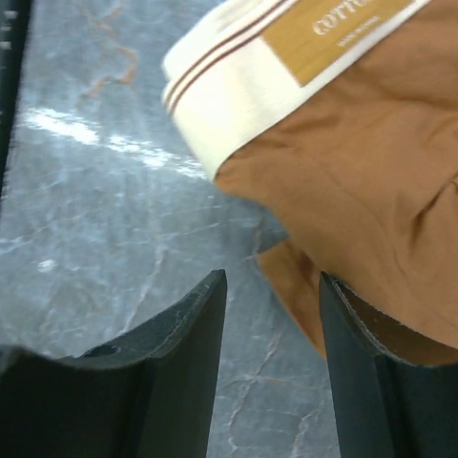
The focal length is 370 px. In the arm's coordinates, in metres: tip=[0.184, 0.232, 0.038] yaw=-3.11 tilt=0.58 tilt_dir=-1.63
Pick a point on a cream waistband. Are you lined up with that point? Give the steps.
Cream waistband: at (231, 90)
Where the gripper would land: (269, 259)
Offset right in the image ≈ -0.013 m
Offset up in the image ≈ 0.071 m
Image right, in the arm's axes = (cos(yaw), sin(yaw)) = (cos(-3.11), sin(-3.11)) = (-1.000, -0.032)
Image up, in the arm's axes = (-sin(yaw), cos(yaw)) = (0.032, -1.000)
Move = offset right · image right + offset up · image up = -0.013 · (-1.000, -0.032) + 0.071 · (0.032, -1.000) = (0.015, -0.071) m
Goal = tip + move = (0.184, 0.232) + (0.015, -0.071) = (0.199, 0.161) m
Distance to move = √(0.015² + (-0.071)²) = 0.073 m
Lined up (within 0.02 m)? 0.073 ≥ 0.02, so no
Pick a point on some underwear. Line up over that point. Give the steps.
Underwear: at (410, 142)
Where the gripper would land: (269, 259)
Offset right in the image ≈ 0.057 m
Offset up in the image ≈ 0.053 m
Image right, in the arm's axes = (cos(yaw), sin(yaw)) = (cos(-3.11), sin(-3.11)) = (-1.000, -0.032)
Image up, in the arm's axes = (-sin(yaw), cos(yaw)) = (0.032, -1.000)
Move = offset right · image right + offset up · image up = 0.057 · (-1.000, -0.032) + 0.053 · (0.032, -1.000) = (-0.055, -0.055) m
Goal = tip + move = (0.184, 0.232) + (-0.055, -0.055) = (0.129, 0.177) m
Distance to move = √((-0.055)² + (-0.055)²) = 0.078 m
Lined up before moving (within 0.02 m)? 0.078 ≥ 0.02, so no
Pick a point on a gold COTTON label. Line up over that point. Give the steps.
Gold COTTON label: at (315, 31)
Where the gripper would land: (269, 259)
Offset right in the image ≈ 0.016 m
Offset up in the image ≈ 0.092 m
Image right, in the arm's axes = (cos(yaw), sin(yaw)) = (cos(-3.11), sin(-3.11)) = (-1.000, -0.032)
Image up, in the arm's axes = (-sin(yaw), cos(yaw)) = (0.032, -1.000)
Move = offset right · image right + offset up · image up = 0.016 · (-1.000, -0.032) + 0.092 · (0.032, -1.000) = (-0.013, -0.093) m
Goal = tip + move = (0.184, 0.232) + (-0.013, -0.093) = (0.171, 0.139) m
Distance to move = √((-0.013)² + (-0.093)²) = 0.094 m
Lined up before moving (within 0.02 m)? 0.094 ≥ 0.02, so no
